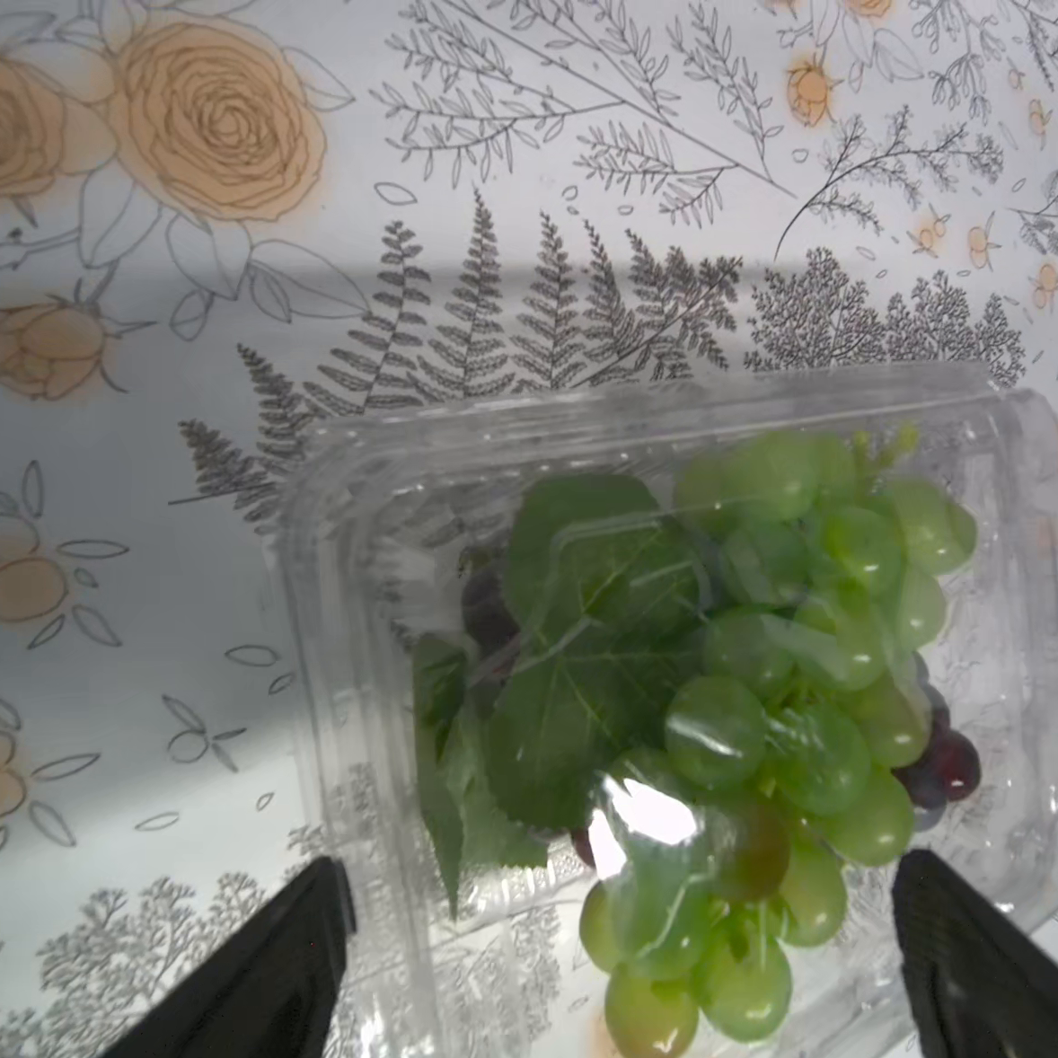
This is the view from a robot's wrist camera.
Input: i need the depth for the leaf near (118, 207)
Round it. Spell it out.
Output: five inches
